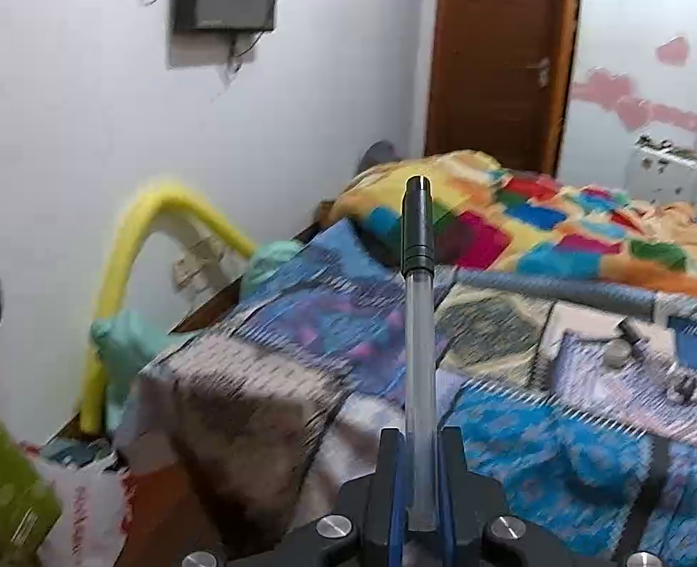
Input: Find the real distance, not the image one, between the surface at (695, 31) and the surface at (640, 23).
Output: 0.32 m
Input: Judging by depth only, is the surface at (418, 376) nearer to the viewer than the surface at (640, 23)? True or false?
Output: true
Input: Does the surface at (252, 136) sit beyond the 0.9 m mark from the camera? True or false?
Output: true
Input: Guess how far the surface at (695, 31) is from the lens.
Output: 1.45 m
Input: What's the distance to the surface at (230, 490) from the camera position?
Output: 0.52 m
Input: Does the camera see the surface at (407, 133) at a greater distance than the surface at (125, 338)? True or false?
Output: true
